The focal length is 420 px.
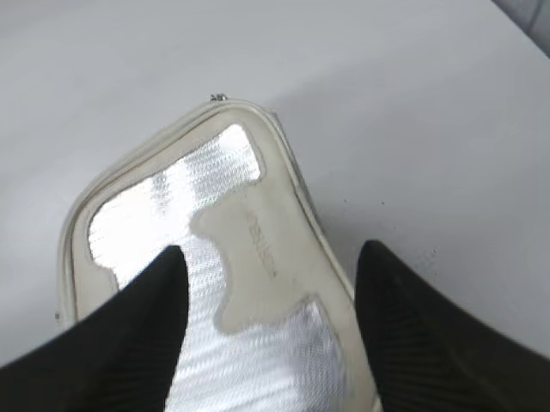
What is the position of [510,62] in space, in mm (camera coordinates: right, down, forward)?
(209, -115, 380)

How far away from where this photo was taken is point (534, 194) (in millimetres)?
328

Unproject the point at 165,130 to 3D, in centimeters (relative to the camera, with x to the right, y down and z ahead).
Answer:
(-6.4, -3.4, 24.2)

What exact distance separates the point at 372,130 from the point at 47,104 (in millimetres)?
367

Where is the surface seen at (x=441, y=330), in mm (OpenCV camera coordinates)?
(29, 25, 76)

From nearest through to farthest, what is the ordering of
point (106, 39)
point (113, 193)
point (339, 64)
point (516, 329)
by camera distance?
point (113, 193) < point (516, 329) < point (339, 64) < point (106, 39)

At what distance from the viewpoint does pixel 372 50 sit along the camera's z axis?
418 millimetres

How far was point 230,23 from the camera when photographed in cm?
47.5

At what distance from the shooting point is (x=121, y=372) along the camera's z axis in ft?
0.239

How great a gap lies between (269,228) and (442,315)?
0.128 m

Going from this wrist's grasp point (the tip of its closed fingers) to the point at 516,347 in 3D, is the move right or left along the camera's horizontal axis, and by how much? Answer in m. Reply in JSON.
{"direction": "right", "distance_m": 0.041}

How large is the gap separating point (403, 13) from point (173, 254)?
0.404m

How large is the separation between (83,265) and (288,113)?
0.807ft

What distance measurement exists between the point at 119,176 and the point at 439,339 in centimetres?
20.8

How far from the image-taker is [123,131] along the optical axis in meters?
0.446

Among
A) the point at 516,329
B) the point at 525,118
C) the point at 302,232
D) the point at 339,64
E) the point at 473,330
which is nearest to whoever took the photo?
the point at 473,330

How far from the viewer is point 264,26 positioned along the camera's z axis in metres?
0.463

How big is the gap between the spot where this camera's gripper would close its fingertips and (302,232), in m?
0.078

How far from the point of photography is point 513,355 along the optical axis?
6.8 centimetres

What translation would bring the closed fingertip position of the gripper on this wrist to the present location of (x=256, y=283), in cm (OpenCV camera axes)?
(-0.8, 1.8, 7.5)

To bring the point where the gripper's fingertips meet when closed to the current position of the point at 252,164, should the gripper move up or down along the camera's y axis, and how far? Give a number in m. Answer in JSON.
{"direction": "up", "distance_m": 0.039}

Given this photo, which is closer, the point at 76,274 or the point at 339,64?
the point at 76,274

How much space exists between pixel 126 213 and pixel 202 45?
295 mm

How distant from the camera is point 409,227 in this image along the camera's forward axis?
0.339m

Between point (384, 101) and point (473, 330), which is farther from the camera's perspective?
point (384, 101)

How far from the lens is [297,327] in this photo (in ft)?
0.600
